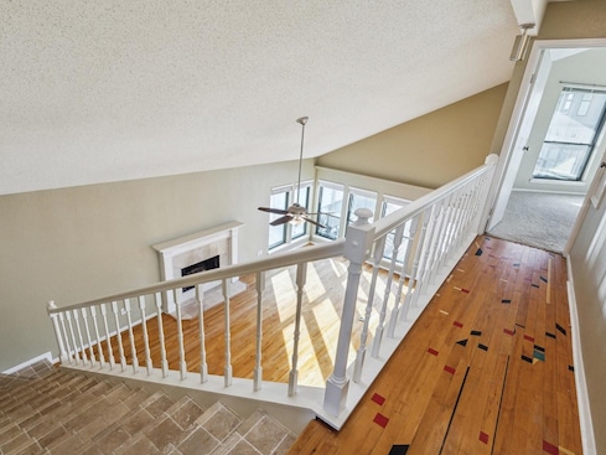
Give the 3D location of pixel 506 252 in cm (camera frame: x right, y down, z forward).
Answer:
(202, 25, 329)

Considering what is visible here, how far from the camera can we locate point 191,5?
1.49 meters

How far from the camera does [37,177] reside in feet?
10.5

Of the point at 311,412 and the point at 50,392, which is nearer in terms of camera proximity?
the point at 311,412

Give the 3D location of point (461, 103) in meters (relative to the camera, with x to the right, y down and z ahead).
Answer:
(2.82, -2.20, 5.92)

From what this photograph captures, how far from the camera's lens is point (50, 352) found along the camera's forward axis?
14.2ft

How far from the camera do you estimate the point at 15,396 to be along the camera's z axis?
3.07 m

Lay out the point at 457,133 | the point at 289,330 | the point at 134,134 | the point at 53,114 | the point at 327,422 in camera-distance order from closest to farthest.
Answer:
the point at 327,422 → the point at 53,114 → the point at 134,134 → the point at 289,330 → the point at 457,133

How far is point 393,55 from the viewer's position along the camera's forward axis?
9.25 feet

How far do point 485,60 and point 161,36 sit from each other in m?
3.81

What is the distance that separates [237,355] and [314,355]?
1.10m

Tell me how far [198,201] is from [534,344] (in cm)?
488

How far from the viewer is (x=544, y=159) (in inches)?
254

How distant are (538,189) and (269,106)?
233 inches

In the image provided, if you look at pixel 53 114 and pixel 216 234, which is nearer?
pixel 53 114

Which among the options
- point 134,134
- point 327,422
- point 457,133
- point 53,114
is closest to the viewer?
point 327,422

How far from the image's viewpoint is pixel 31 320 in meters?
4.06

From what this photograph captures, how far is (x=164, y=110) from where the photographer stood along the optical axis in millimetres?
2418

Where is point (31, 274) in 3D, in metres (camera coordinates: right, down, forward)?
(-3.28, 0.57, 3.92)

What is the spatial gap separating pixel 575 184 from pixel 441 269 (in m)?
5.69

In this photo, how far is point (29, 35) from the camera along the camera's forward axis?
1.32 metres

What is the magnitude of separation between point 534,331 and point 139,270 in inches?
193

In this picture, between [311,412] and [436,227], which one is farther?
[436,227]
